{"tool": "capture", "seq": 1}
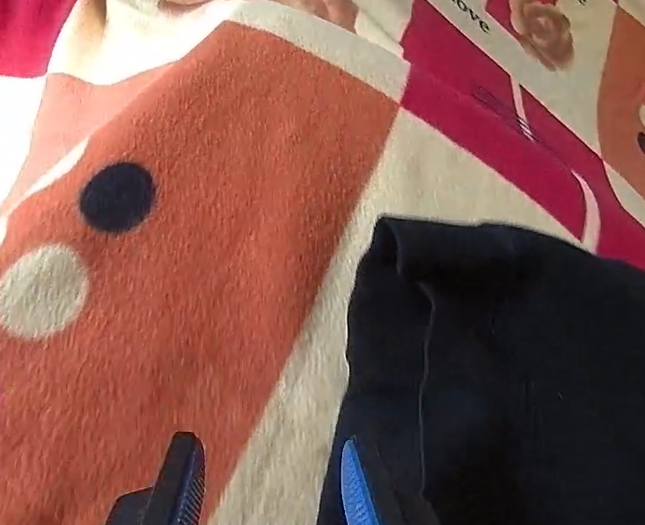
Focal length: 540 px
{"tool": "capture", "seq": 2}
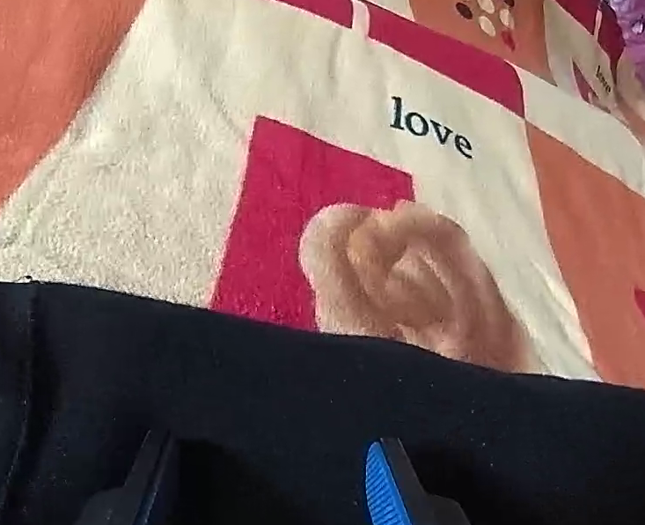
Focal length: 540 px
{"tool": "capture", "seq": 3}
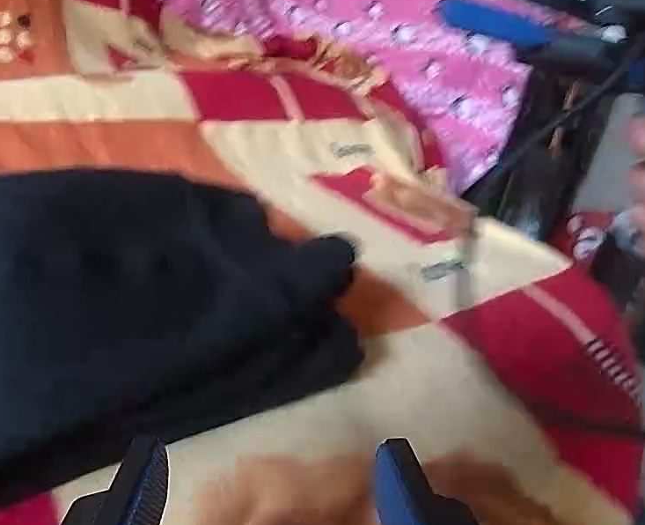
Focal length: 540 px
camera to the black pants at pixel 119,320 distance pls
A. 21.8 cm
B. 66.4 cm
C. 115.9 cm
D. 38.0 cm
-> A
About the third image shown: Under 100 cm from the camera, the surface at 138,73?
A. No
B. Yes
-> B
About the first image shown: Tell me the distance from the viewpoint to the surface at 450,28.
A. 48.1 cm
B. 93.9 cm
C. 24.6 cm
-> A
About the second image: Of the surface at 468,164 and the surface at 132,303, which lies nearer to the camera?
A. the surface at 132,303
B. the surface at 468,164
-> A
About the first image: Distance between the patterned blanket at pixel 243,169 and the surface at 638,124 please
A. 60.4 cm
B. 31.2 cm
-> A
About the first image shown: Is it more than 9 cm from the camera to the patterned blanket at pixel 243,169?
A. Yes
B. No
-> A
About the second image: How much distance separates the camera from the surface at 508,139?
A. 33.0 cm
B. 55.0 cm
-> A
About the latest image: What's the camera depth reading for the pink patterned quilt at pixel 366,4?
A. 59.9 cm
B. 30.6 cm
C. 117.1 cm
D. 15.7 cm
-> C
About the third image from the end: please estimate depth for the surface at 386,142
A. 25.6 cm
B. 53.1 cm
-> A
